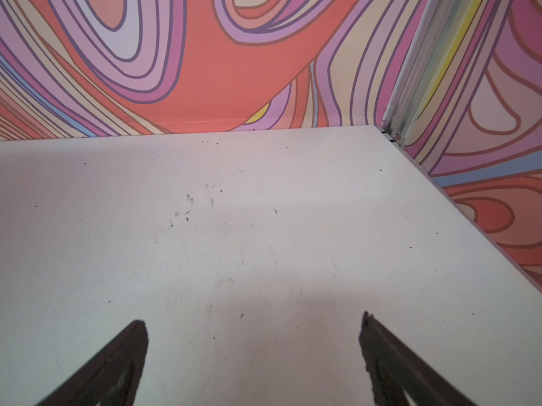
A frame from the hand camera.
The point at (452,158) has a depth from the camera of 36.3 cm.
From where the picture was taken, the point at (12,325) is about 15.4 cm away.
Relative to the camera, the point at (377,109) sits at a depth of 44.0 cm.
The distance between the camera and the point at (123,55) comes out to 32.3 cm.
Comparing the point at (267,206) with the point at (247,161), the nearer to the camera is the point at (267,206).
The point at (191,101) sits 37.8 cm from the camera.
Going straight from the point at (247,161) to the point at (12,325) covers 27.3 cm.
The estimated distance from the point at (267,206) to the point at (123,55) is 31.1 cm.
